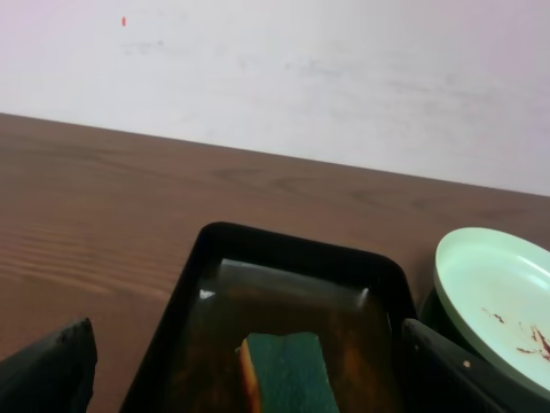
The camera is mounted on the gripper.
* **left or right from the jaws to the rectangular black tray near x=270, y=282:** Right.
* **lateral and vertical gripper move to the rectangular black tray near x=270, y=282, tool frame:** 2.5 cm right / 14.8 cm down.
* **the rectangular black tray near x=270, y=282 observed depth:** 35.4 cm.
